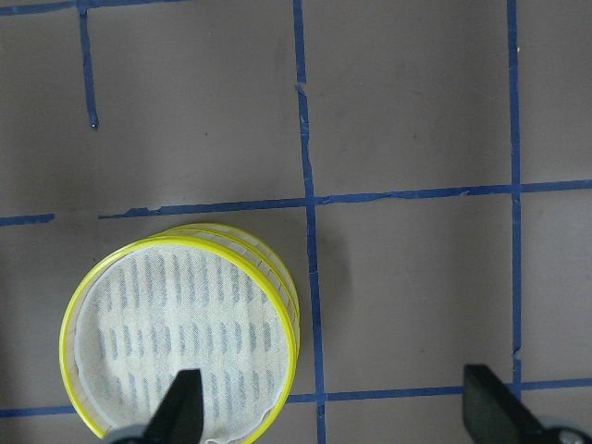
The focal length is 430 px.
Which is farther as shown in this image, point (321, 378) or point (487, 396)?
point (321, 378)

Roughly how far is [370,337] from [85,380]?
308 mm

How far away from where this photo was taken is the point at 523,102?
0.479 m

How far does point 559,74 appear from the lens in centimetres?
47.5

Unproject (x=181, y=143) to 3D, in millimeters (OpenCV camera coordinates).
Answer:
(-133, -90, 493)

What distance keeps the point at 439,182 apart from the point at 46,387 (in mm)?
534

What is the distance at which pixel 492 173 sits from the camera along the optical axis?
1.602ft

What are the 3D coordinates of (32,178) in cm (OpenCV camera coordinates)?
(-31.0, -5.0, 50.1)

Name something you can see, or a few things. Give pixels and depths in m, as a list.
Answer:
- steamer [175,334]: 0.427 m

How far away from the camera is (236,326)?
424 millimetres

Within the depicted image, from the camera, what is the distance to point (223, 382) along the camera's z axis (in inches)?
16.85

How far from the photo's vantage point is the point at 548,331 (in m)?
0.505

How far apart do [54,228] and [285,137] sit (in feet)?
0.960

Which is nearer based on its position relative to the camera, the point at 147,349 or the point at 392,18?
the point at 147,349

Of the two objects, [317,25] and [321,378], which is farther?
[321,378]

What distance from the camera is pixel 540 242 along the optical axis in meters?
0.495

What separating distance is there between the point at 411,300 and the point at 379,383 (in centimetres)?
10.8

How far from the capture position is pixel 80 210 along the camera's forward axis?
1.653 ft
